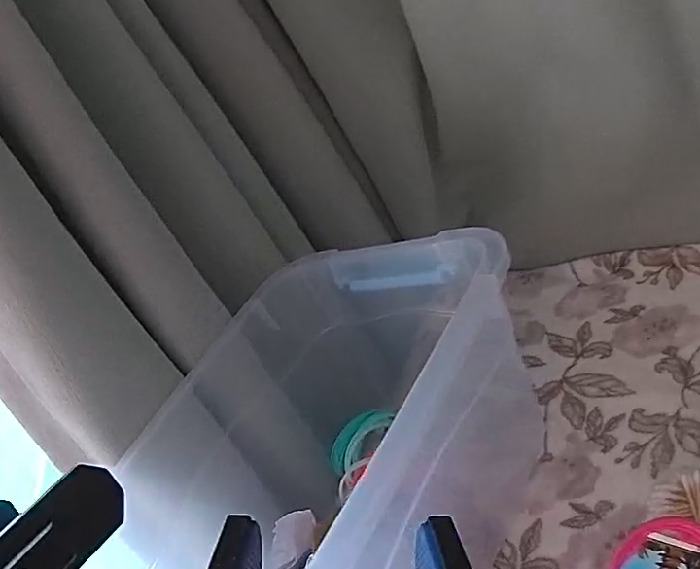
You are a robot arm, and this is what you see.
> Give me the direct distance from the surface at (641, 515) to the surface at (693, 223). (in centimeters)
27.3
> Let me know the depth of the surface at (582, 257). (in centimeters)
55.2
> Say which is nearer to the lens: the surface at (306, 212) or the surface at (430, 339).
surface at (430, 339)
